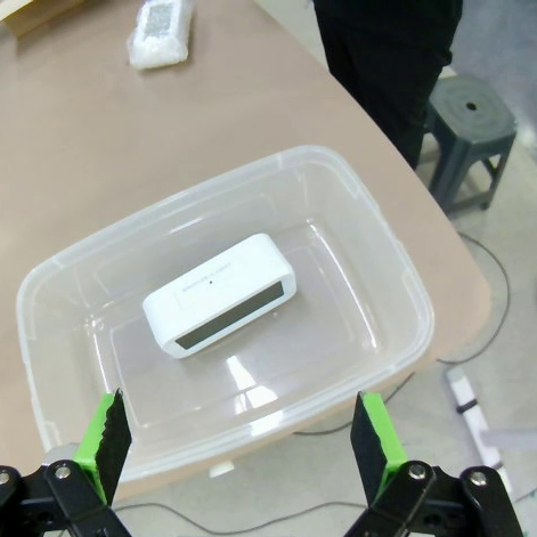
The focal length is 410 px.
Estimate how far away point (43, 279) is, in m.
0.368
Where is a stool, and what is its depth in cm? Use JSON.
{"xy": [473, 120], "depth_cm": 97.2}
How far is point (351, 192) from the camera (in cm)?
33.5
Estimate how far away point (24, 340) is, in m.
0.341
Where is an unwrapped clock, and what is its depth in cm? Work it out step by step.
Position in the image: (219, 294)
Edge pixels: (153, 334), (286, 258)
Size in the image = sqrt((286 - 153)**2 + (334 - 258)**2) = 153 px
Real size ~ 13.2 cm
Distance from the camera = focal length * real size / size in the image = 410 * 13.2 / 153 = 35.4 cm
